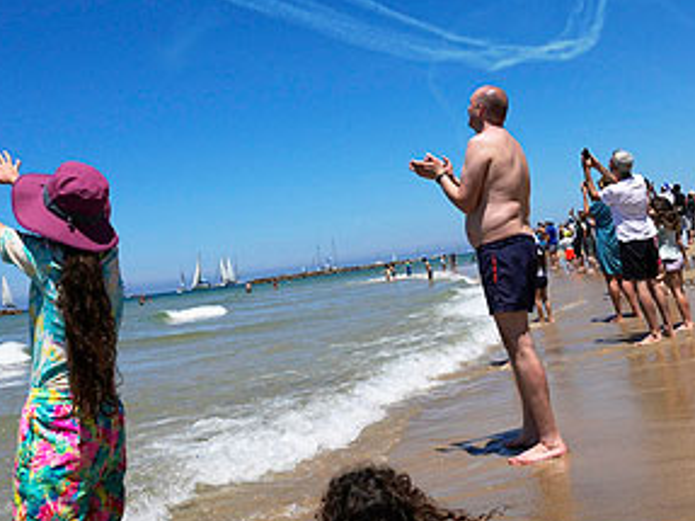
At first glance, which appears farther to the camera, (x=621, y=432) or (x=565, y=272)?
(x=565, y=272)

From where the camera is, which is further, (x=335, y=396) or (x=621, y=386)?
(x=335, y=396)

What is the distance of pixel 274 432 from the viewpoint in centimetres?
724

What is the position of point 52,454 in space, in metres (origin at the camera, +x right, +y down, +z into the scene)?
(-0.93, 0.60, 2.67)

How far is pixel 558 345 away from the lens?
9983 millimetres

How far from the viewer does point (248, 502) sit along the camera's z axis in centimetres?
532

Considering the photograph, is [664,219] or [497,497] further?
[664,219]

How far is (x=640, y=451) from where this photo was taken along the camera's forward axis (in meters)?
4.50

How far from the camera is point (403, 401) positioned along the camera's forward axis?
8201 mm

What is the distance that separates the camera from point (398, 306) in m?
26.4

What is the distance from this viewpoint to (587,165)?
9.15 metres

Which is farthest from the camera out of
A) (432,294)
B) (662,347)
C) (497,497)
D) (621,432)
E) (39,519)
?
(432,294)

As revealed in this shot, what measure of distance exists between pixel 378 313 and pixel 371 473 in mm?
21613

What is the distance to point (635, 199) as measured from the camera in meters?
7.69

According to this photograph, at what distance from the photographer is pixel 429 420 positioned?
6.89 metres

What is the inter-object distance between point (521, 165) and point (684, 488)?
1986 mm

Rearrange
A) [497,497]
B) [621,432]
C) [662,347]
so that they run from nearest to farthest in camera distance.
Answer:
1. [497,497]
2. [621,432]
3. [662,347]

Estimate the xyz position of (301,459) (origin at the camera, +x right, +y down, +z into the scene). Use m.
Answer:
(-0.33, 1.50, 6.30)

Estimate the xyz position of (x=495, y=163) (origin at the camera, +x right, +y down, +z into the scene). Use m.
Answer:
(0.91, -0.60, 4.63)

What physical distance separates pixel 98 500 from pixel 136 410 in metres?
7.50

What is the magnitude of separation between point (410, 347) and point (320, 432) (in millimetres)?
6028

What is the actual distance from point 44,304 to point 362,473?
1.36 meters

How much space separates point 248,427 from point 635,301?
4.61m
